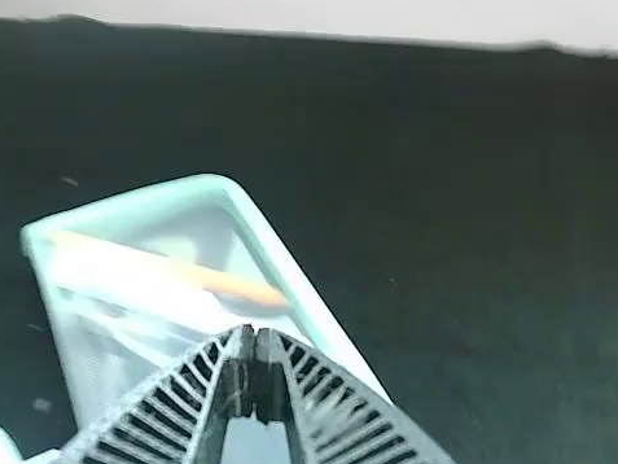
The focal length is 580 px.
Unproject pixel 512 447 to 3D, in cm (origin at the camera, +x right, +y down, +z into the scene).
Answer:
(9.6, 10.2, 27.5)

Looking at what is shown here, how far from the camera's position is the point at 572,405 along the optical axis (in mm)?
290

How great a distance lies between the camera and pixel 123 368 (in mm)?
311

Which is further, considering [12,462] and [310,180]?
[310,180]

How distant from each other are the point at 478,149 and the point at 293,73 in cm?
16.8

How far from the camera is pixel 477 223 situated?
1.247 feet

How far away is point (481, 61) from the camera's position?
0.500m

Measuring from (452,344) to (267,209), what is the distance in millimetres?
150

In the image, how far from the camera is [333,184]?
0.407m

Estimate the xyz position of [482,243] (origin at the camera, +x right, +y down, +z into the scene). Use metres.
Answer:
(0.109, 0.007, 0.368)

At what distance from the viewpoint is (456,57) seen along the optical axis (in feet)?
1.649

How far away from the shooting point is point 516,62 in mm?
498

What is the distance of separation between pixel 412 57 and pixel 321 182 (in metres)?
0.167

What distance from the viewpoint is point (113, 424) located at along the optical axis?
96mm

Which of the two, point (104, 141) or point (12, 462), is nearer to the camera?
point (12, 462)

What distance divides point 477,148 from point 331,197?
118 millimetres

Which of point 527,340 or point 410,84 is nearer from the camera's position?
point 527,340

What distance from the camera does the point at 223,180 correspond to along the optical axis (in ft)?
1.318

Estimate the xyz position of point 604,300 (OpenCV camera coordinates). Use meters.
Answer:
(0.168, 0.039, 0.335)

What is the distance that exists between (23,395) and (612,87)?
0.470m

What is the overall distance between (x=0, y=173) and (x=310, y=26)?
27.4cm
